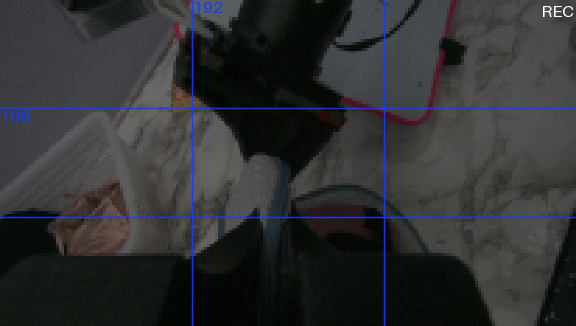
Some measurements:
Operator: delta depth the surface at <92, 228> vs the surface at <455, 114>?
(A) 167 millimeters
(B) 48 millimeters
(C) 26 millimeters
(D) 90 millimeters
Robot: (D)
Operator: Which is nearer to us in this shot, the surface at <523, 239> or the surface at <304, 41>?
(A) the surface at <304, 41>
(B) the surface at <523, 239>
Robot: (A)
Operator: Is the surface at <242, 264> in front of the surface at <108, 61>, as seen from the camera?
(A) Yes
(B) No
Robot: (A)
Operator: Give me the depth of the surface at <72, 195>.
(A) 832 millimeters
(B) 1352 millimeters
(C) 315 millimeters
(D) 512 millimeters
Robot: (D)
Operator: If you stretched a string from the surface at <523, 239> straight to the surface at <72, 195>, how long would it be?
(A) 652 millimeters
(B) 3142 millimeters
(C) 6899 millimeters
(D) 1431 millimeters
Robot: (A)
